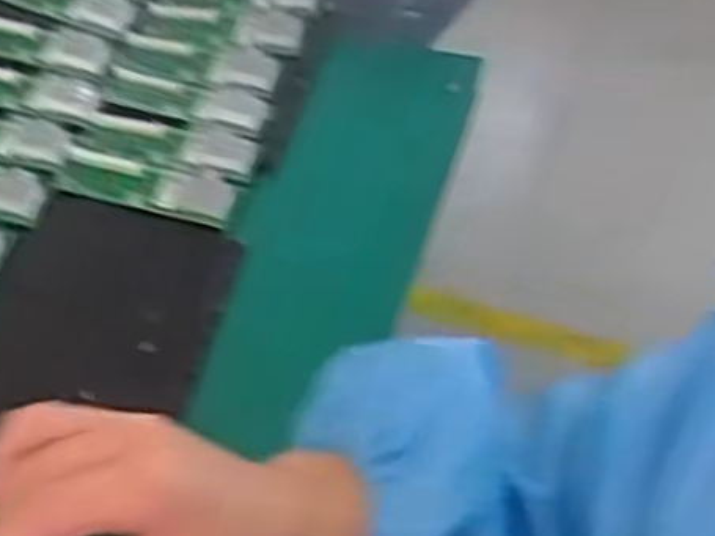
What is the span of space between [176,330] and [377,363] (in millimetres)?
142

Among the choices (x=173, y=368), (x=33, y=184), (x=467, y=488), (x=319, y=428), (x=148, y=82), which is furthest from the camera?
(x=148, y=82)

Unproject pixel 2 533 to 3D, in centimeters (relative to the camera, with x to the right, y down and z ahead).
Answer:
(-11.4, 8.5, 35.5)

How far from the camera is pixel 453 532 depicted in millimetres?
403

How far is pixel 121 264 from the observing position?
0.575m

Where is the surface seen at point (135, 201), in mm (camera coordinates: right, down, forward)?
(-120, -36, 605)

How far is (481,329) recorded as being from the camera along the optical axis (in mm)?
1534

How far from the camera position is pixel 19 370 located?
527 millimetres

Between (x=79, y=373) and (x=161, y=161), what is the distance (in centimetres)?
14.7

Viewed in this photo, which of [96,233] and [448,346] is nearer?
[448,346]

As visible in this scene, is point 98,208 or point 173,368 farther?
point 98,208

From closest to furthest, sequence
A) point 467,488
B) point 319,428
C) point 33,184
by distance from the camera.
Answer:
point 467,488, point 319,428, point 33,184

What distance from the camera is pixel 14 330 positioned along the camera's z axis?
541 mm

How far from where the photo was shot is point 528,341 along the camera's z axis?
1561 mm

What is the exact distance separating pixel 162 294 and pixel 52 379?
7.2 centimetres

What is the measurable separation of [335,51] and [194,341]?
0.236 metres

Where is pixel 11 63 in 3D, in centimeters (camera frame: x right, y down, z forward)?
(-21.0, -12.4, 67.7)

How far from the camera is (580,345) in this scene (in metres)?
1.557

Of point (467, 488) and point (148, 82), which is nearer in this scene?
point (467, 488)

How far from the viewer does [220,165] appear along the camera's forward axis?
623mm

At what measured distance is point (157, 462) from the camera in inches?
14.99

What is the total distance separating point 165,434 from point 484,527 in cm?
11.9

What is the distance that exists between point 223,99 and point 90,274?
14.2 centimetres
